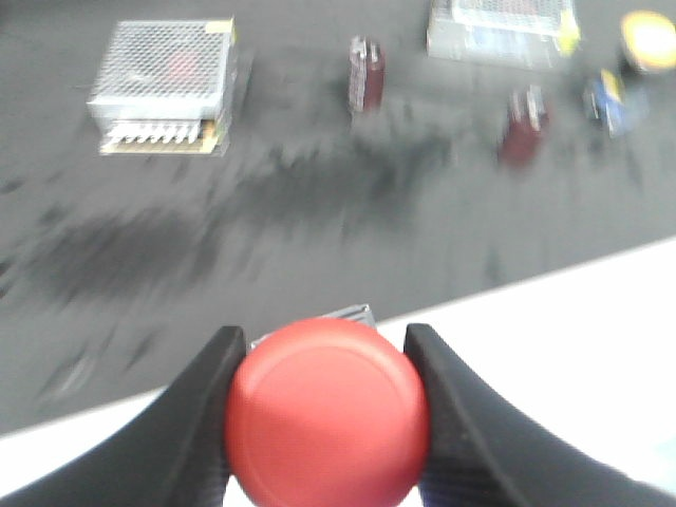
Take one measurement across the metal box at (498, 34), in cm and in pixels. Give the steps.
Physical span ≈ 13.1 cm
Opposite edges: (427, 34), (579, 34)
Apparent span = 579 − 427 = 152 px
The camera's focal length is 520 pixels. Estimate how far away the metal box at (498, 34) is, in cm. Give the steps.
Depth = focal length × physical span / apparent span = 520 × 13.1 / 152 = 44.8 cm
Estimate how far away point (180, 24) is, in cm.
46.5
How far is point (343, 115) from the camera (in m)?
0.449
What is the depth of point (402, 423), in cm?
9.2
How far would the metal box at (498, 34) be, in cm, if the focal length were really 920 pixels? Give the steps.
Depth = focal length × physical span / apparent span = 920 × 13.1 / 152 = 79.3 cm
